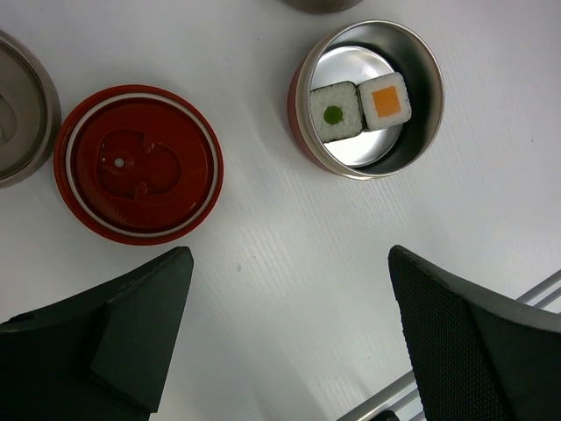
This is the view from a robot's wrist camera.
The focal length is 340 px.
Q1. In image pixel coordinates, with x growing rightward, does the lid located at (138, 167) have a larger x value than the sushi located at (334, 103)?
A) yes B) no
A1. B)

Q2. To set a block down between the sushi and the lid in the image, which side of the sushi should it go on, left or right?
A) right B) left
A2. B)

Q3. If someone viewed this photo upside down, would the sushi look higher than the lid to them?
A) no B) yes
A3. A)

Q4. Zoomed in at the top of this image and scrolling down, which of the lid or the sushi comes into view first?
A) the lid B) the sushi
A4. B)

